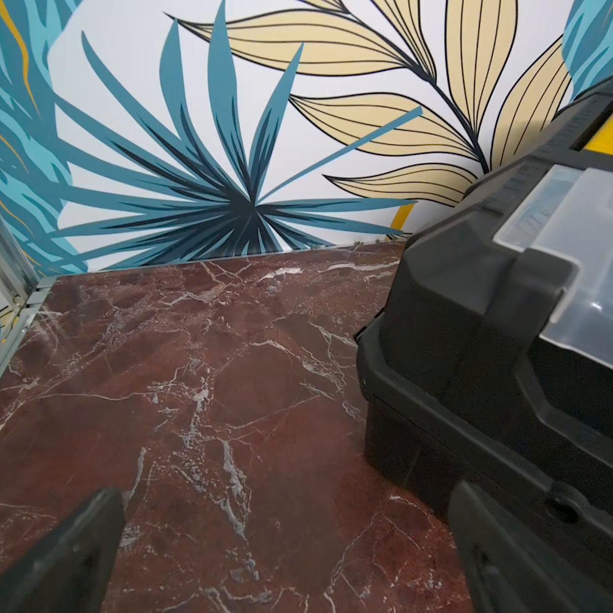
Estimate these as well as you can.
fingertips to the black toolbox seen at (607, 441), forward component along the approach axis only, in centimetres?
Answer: 2.4 cm.
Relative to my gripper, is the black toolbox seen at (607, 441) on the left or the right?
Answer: Right.
